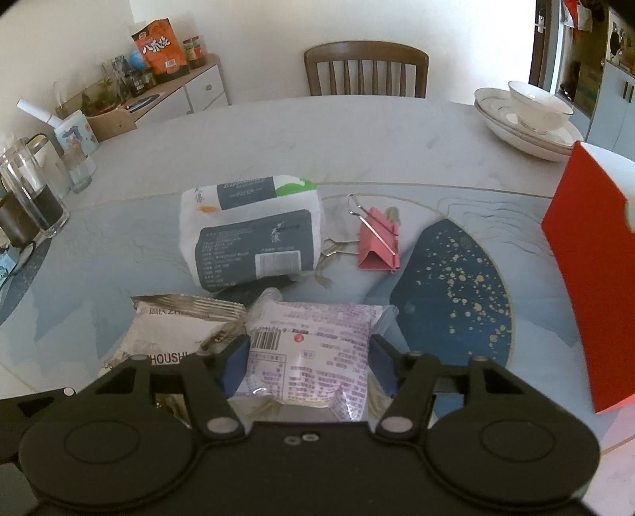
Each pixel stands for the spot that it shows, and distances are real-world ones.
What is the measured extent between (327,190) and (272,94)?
101.9 centimetres

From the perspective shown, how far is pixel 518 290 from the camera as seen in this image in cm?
20.7

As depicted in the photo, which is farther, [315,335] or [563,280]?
[563,280]

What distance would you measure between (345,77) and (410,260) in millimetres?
1020

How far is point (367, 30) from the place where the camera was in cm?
80.6

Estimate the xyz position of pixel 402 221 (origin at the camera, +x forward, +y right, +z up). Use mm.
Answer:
(271, 87, 48)

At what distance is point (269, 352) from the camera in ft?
0.431

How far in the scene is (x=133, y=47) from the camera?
759 mm

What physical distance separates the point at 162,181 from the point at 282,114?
23.5 centimetres

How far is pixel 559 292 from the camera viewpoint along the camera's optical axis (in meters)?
0.198

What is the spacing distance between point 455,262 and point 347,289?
0.322 ft

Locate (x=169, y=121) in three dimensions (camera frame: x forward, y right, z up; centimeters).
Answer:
(55.7, -32.5, 34.4)

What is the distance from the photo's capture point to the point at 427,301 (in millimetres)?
215

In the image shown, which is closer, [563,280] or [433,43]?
[563,280]

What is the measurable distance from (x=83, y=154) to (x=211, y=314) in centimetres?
55.1

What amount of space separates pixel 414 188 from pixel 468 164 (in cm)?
10.2

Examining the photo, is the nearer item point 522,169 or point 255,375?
point 255,375

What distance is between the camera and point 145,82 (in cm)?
80.8

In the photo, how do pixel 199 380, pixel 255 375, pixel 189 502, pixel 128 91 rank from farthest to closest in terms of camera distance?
pixel 128 91
pixel 255 375
pixel 199 380
pixel 189 502

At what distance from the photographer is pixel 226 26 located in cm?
82.7

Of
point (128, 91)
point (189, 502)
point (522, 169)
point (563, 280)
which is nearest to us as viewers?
point (189, 502)

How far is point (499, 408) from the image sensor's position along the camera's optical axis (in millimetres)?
54

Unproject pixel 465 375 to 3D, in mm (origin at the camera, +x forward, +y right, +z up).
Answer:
(78, 47, -32)
